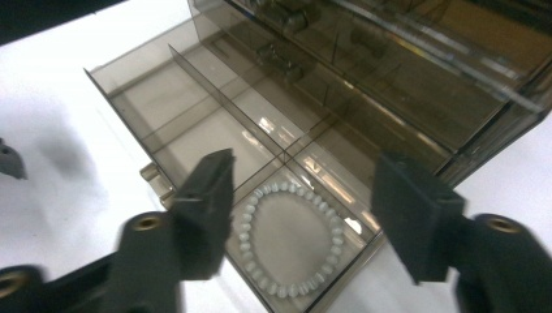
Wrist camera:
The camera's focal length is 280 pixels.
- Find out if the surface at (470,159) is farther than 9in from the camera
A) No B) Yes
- A)
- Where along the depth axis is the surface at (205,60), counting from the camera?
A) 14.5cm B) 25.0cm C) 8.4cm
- B)
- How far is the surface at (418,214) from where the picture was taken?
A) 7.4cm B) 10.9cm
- A)
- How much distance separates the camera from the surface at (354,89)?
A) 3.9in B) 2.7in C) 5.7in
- C)
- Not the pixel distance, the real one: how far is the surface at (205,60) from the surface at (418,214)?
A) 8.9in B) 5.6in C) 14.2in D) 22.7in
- A)
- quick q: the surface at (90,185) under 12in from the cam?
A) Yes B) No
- A)
